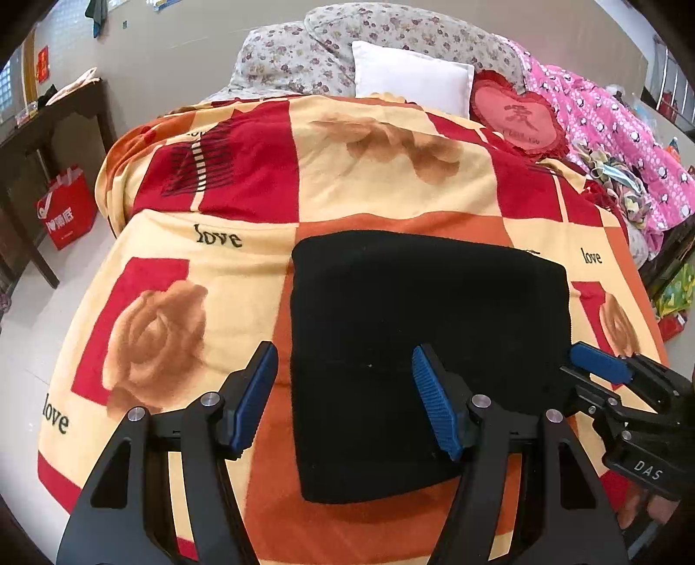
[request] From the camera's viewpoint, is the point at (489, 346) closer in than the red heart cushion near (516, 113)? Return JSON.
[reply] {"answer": true}
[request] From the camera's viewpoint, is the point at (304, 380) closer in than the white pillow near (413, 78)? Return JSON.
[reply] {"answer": true}
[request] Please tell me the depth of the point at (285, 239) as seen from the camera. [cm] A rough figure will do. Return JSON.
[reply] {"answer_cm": 23}
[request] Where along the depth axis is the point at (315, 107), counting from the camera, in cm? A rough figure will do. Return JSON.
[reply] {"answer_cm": 36}
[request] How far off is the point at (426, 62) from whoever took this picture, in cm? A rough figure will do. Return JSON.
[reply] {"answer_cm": 60}
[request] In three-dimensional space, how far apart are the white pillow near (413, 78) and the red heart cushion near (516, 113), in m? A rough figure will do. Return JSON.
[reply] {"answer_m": 0.38}
